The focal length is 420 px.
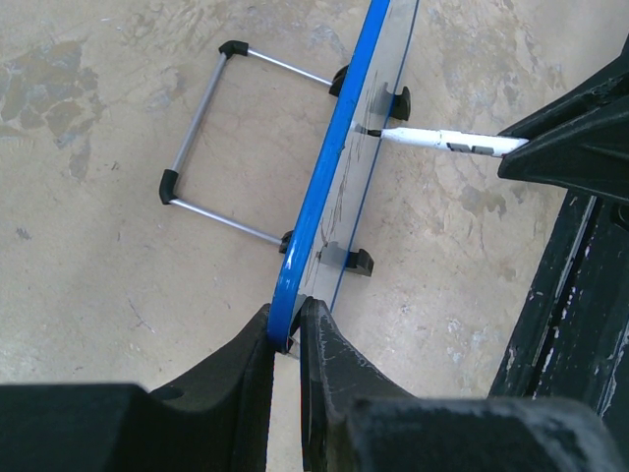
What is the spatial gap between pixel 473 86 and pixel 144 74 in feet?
0.993

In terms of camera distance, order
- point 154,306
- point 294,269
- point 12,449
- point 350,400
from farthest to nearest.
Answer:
point 154,306
point 294,269
point 350,400
point 12,449

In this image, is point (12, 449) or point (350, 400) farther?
point (350, 400)

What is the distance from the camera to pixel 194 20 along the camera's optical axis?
1.189 ft

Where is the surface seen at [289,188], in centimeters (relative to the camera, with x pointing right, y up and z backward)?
(-2.0, 3.9, -34.7)

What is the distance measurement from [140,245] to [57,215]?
0.061m

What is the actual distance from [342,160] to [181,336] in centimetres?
22.5

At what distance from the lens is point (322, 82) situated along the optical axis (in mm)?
374

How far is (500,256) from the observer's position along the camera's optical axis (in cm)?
37.7

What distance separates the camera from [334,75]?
38.0cm

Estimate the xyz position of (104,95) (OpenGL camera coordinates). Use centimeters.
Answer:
(-16.4, 11.0, -33.0)

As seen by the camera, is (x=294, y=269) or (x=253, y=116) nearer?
(x=294, y=269)

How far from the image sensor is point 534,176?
20.7 cm

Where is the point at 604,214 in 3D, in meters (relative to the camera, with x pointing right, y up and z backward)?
(0.286, 0.021, -0.410)

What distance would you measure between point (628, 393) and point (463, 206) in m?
0.219

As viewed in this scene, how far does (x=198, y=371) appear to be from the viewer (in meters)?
0.086

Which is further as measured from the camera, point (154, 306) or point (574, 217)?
point (574, 217)

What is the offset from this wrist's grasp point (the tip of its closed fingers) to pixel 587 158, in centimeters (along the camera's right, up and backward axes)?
(13.4, 6.2, -4.6)

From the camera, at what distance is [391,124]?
1.248 feet

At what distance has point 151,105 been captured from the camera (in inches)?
13.27

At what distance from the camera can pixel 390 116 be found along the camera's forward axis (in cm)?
38.2

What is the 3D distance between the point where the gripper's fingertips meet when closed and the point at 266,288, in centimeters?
17.9

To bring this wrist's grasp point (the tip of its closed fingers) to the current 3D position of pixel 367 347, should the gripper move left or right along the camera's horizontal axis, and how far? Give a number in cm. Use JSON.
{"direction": "right", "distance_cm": 4.8}

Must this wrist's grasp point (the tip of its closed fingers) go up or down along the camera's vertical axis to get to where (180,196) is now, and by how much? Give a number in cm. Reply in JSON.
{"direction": "up", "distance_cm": 5.6}

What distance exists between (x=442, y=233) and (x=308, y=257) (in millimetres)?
281

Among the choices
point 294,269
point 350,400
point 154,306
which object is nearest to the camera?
point 350,400

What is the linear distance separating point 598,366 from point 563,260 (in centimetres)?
9.7
